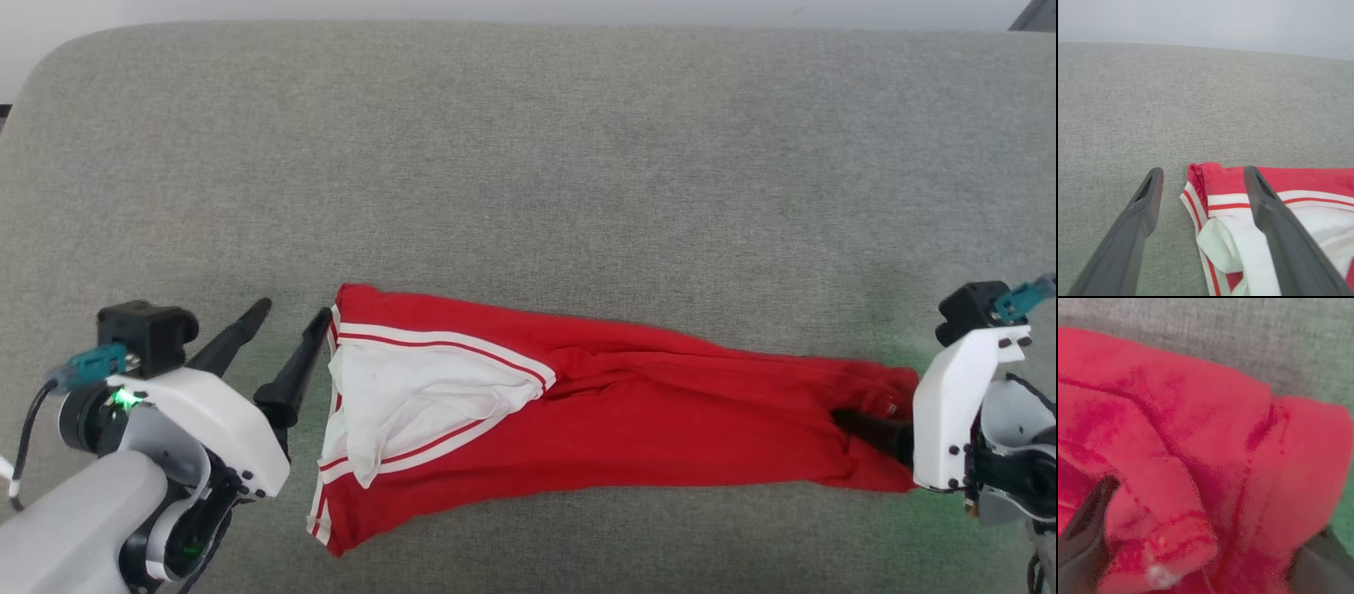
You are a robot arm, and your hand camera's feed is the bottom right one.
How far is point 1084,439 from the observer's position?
87 mm

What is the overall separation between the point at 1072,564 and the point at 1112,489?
0.019 m

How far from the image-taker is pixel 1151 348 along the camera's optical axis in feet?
0.282

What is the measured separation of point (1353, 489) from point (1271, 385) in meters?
0.030

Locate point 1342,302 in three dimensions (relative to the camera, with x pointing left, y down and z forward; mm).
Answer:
(-29, -31, 79)

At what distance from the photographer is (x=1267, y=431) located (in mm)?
78

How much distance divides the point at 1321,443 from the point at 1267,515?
19 millimetres

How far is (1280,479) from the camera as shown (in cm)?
7.7

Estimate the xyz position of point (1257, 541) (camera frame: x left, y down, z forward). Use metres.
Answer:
(-0.011, 0.020, 0.082)

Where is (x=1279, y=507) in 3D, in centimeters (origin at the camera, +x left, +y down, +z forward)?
(-1.5, 1.3, 7.9)

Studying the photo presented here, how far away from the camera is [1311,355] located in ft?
0.270

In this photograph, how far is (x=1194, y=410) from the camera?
82mm

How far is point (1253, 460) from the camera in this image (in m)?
0.079

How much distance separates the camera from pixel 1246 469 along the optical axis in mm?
80

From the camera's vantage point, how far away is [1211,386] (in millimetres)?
80

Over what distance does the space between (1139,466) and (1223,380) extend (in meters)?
0.026
